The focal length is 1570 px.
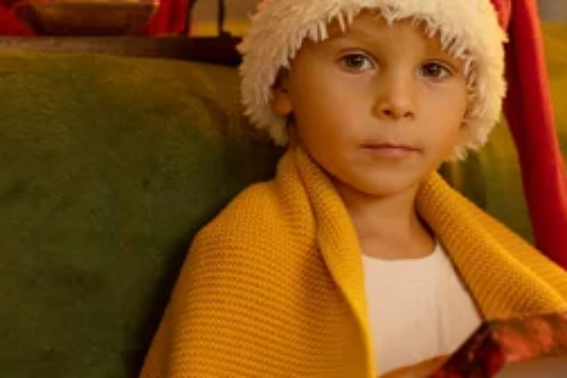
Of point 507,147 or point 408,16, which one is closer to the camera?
point 408,16

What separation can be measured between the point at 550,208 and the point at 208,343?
397mm

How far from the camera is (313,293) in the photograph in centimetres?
131

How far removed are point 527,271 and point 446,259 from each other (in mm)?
75

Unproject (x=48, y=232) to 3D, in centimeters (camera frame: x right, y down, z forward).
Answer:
(-19, 4, 129)

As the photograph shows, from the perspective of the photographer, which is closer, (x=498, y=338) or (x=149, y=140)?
(x=498, y=338)

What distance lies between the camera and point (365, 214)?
140 centimetres

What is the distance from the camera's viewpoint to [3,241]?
1.27m

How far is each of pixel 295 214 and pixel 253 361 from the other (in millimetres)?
140

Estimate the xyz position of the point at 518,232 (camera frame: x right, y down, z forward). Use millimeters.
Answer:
(253, 48, 1676)

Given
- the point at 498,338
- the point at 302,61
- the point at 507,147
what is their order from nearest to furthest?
the point at 498,338, the point at 302,61, the point at 507,147

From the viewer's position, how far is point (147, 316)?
1.35 metres

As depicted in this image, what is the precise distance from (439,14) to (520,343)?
1.01 ft

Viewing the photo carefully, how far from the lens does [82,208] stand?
1312 mm

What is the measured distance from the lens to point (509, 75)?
1473mm

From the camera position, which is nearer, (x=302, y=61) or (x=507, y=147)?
(x=302, y=61)

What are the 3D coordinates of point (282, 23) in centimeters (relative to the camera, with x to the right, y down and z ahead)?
(0, -14, 133)

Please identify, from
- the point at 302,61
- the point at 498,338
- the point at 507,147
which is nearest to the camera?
the point at 498,338

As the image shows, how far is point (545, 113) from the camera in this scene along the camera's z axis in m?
1.44

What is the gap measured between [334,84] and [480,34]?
131 mm

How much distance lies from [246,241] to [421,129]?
18cm

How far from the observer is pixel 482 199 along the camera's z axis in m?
1.64

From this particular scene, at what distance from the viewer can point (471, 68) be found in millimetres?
1358
